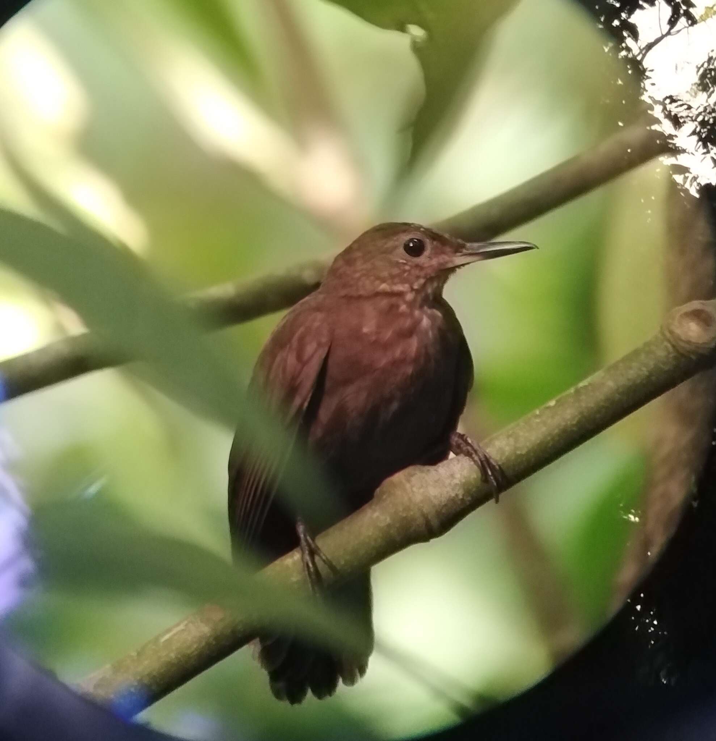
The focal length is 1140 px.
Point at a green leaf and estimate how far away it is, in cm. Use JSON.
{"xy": [166, 563], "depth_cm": 32.4}
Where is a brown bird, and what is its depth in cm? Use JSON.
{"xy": [358, 412], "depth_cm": 32.4}
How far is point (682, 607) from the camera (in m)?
0.35
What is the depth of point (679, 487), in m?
0.34
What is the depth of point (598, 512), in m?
0.34
